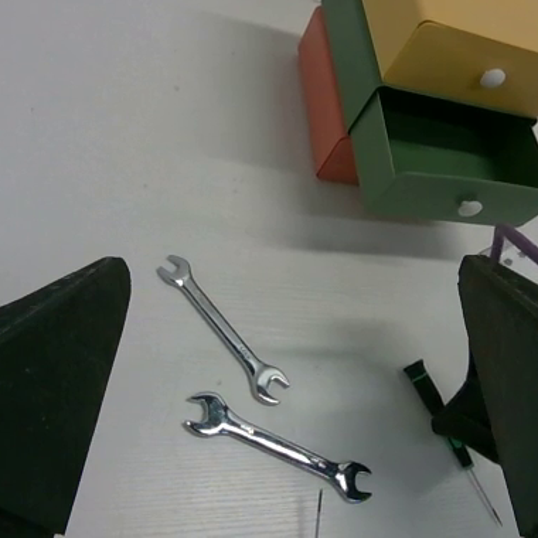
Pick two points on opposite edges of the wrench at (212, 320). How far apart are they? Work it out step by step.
Actual size ≈ 12.3 cm
Endpoints: (170, 271), (269, 385)
Apparent size = √((269 - 170)² + (385 - 271)²) = 151 px
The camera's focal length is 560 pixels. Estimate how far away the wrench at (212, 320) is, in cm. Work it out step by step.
Distance from the camera = focal length · actual size / apparent size = 560 · 12.3 / 151 = 45.6 cm
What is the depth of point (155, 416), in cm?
39.5
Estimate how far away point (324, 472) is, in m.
0.416
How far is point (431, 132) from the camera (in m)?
0.575
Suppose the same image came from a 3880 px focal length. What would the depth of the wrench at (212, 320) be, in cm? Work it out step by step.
Distance from the camera = focal length · actual size / apparent size = 3880 · 12.3 / 151 = 316.1 cm
